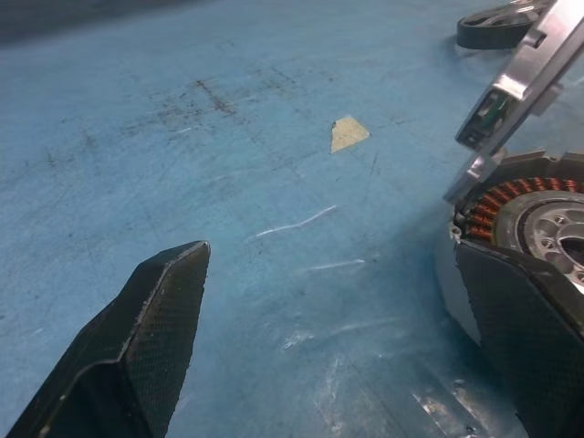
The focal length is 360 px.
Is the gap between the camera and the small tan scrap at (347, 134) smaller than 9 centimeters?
no
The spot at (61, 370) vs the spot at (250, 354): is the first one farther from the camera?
no
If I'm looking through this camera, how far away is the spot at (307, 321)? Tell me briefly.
Somewhere near 13.4 centimeters.
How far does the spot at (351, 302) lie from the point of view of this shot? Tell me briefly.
Somewhere near 14.0 centimeters.
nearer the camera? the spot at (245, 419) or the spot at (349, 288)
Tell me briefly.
The spot at (245, 419), I think.
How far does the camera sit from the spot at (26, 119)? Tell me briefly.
Around 24.4 centimeters.
